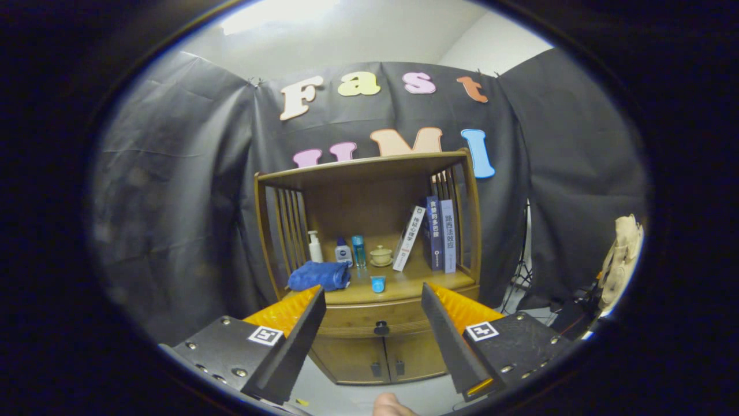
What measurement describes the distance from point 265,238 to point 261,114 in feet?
3.09

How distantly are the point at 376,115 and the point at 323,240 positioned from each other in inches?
29.77

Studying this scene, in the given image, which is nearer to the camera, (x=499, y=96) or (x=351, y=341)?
(x=351, y=341)

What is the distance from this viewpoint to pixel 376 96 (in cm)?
87.0

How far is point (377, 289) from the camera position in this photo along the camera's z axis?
0.46 m

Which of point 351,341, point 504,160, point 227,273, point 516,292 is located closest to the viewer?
point 351,341

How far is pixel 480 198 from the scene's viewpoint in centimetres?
84.4

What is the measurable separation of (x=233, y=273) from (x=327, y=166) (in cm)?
74.5

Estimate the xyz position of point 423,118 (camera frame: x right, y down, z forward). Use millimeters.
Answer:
(263, -594, 856)

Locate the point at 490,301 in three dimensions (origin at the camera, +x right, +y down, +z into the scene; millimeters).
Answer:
(761, 640, 942)

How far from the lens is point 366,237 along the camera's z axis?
2.552 ft

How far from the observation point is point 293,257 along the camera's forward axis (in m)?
0.57

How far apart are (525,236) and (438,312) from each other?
4.022 feet

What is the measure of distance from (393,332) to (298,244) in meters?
0.46

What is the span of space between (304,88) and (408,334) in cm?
146.1

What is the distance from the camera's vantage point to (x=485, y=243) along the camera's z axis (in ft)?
2.78

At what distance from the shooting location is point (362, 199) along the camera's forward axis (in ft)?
2.53

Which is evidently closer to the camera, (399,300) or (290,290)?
(399,300)

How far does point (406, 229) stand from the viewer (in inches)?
24.74

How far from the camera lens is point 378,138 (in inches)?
32.70

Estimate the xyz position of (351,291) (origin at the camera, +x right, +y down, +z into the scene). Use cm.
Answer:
(-6.4, 24.5, 49.2)

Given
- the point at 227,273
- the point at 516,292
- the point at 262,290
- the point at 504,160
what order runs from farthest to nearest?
the point at 516,292 > the point at 504,160 > the point at 262,290 > the point at 227,273

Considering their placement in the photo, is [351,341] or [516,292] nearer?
[351,341]
